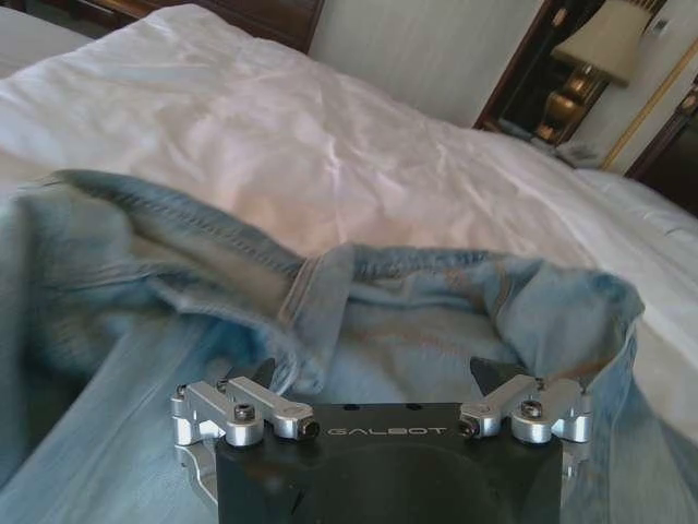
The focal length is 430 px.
Q1. At what distance from the camera does the spot at pixel [637, 87] appear (cm)? Digits only.
A1. 222.4

Q2. What's the depth of the spot at pixel [28, 198] in this frame (cm)? Digits only.
A2. 24.5

Q3. Does the spot at pixel [617, 159] sit beyond the 360 centimetres mark from the camera? (yes/no)
A3. No

Q4. Depth to the spot at pixel [617, 168], please. I need it in cm. Digits only.
A4. 220.1

Q5. In this photo, does the spot at pixel [542, 234] lie less than 130 centimetres from the point the shot was taken from? (yes/no)
A5. Yes

Q6. Estimate the camera's range to the spot at pixel [172, 182]. I need it in cm. Digits only.
A6. 51.0

